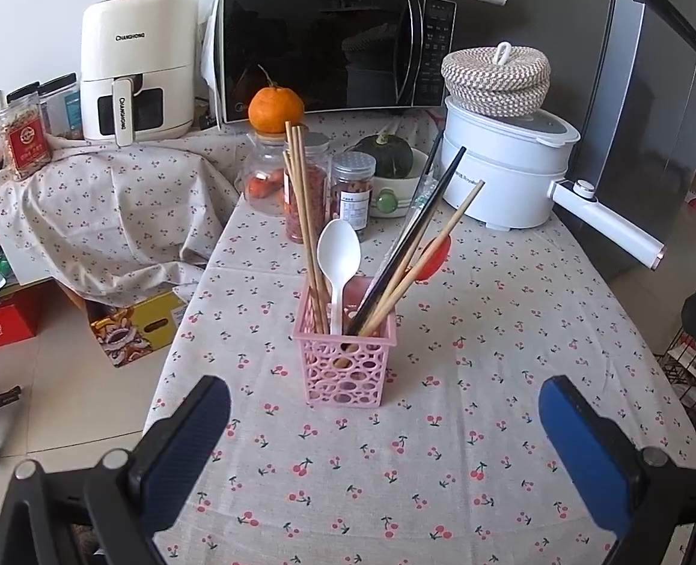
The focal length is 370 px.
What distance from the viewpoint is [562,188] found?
0.484 m

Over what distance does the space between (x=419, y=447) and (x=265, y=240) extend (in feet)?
1.157

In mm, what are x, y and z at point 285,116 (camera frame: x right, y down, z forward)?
(-94, -235, 487)

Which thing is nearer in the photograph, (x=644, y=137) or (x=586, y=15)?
(x=586, y=15)

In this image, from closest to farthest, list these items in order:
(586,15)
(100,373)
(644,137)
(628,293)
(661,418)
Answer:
(661,418)
(586,15)
(644,137)
(100,373)
(628,293)

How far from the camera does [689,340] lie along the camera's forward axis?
422mm

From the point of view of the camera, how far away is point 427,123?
77.8 cm

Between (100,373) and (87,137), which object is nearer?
(87,137)

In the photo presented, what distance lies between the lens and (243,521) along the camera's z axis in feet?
0.785

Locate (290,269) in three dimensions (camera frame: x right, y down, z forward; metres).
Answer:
(-0.074, -0.017, 0.475)

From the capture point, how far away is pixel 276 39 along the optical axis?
0.506 meters

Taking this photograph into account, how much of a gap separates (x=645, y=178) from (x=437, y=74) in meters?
0.572

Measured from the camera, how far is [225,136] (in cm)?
61.2

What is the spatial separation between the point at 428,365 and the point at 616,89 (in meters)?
0.598

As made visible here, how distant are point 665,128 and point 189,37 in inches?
41.33

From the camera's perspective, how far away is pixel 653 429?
27.7 cm

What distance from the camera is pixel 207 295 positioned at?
42.9cm
